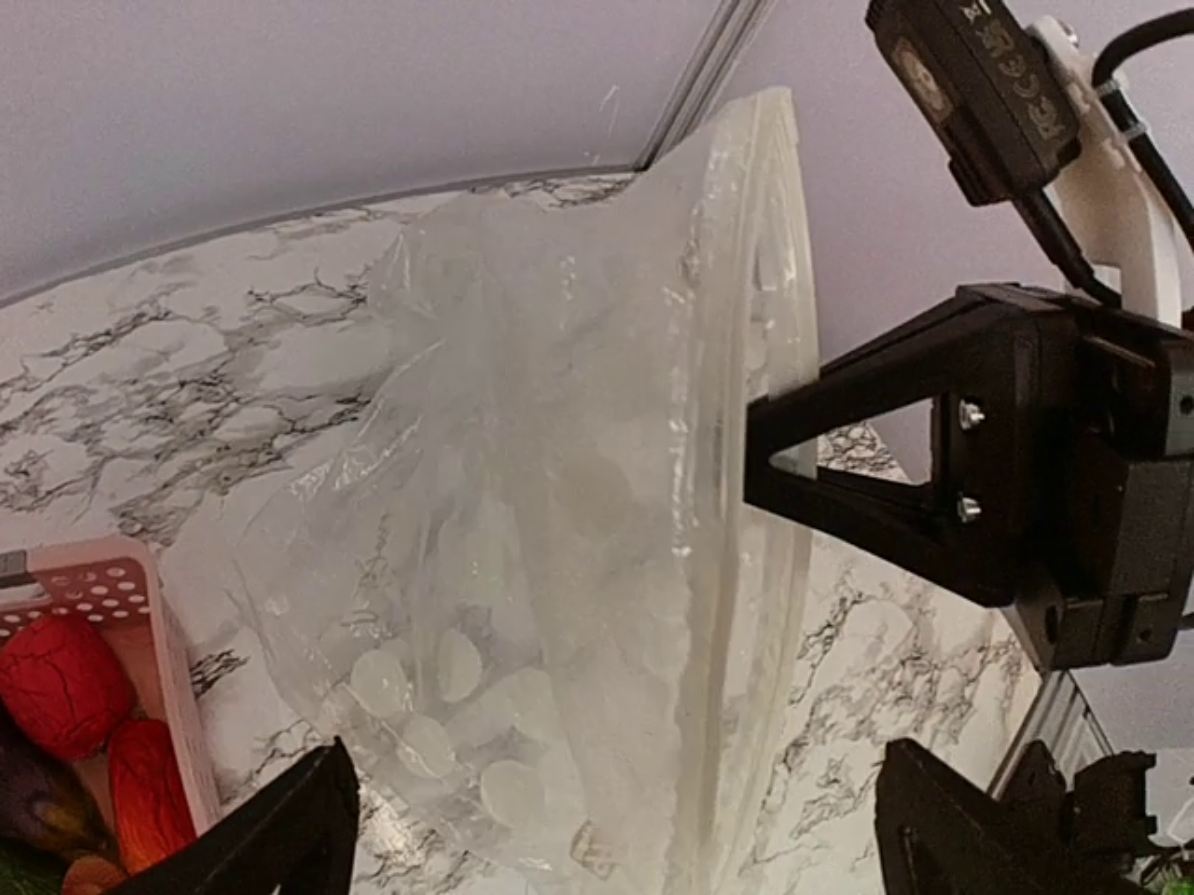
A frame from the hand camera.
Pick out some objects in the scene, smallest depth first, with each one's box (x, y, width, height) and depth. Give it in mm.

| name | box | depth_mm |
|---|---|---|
| red vegetable | [108, 720, 88, 154] | 188 |
| pink plastic basket | [0, 537, 218, 298] | 222 |

